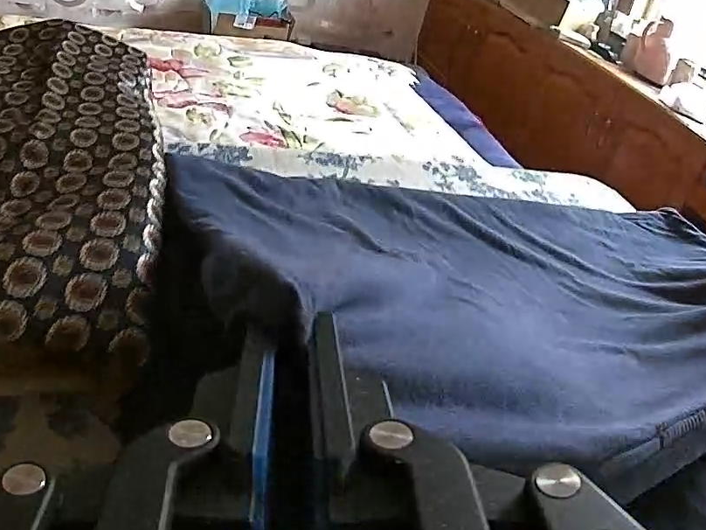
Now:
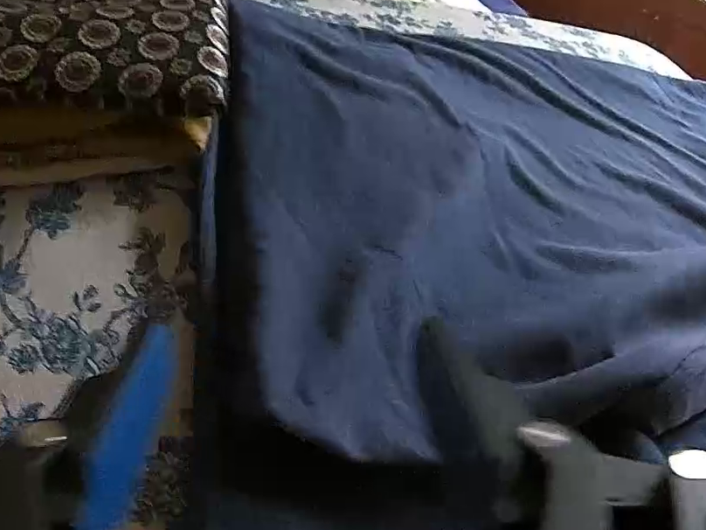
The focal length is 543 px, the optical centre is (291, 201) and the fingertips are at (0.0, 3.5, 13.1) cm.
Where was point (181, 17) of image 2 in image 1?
[110, 249]
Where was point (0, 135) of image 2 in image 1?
out of view
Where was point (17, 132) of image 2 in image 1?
out of view
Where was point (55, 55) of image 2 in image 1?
out of view
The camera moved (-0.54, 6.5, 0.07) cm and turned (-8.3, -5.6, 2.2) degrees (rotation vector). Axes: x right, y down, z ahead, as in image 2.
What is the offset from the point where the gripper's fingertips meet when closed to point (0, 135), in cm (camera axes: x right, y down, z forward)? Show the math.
In image 1: out of view, so can't triangulate
Depth ≈ 18.3 cm
Right of the camera ≈ -11.0 cm
Down from the camera ≈ -2.5 cm
Offset = (right, down, depth) − fingertips = (-11.0, -2.5, 18.3) − (0.0, 3.5, 13.1) = (-11.0, -6.0, 5.2) cm
Between the fingers? no
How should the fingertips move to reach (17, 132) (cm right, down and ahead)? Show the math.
In image 1: out of view, so can't triangulate
Depth ≈ 18.5 cm
Right of the camera ≈ -10.3 cm
Down from the camera ≈ -2.6 cm
Offset = (right, down, depth) − fingertips = (-10.3, -2.6, 18.5) − (0.0, 3.5, 13.1) = (-10.3, -6.1, 5.4) cm
Between the fingers? no
